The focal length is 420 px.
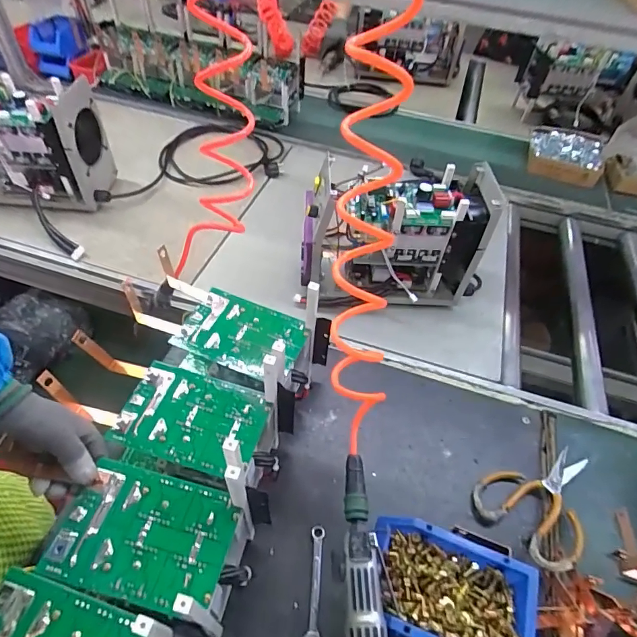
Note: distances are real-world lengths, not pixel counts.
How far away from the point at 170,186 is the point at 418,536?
0.915 metres

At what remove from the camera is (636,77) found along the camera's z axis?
123.4 cm

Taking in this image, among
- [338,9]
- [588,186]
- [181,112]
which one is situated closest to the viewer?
[588,186]

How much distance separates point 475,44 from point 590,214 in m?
1.077

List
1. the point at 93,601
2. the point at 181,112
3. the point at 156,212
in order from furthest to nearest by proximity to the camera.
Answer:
1. the point at 181,112
2. the point at 156,212
3. the point at 93,601

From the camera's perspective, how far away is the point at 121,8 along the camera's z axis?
1444 mm

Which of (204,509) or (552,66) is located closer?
(204,509)

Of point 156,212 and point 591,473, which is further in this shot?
point 156,212

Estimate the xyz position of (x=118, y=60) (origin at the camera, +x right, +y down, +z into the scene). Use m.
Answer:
(-0.601, -0.773, 1.264)

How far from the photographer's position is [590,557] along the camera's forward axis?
21.37 inches

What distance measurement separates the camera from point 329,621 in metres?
0.483

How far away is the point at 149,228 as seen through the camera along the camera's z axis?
92.2 centimetres

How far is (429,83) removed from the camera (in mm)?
1494

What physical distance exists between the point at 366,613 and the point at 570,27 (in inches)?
41.02

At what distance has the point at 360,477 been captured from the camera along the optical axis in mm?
496

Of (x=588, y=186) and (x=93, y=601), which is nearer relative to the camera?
(x=93, y=601)

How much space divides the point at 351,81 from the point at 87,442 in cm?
152.4

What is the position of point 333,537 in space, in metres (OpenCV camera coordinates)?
(0.019, 0.280, 0.538)

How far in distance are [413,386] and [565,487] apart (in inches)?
9.80

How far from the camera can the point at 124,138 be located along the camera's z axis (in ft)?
3.782

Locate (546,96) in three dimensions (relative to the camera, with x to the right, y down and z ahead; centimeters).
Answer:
(70.7, -68.8, 130.7)

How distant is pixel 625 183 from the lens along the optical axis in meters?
1.102

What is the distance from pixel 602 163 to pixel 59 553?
1.382 metres
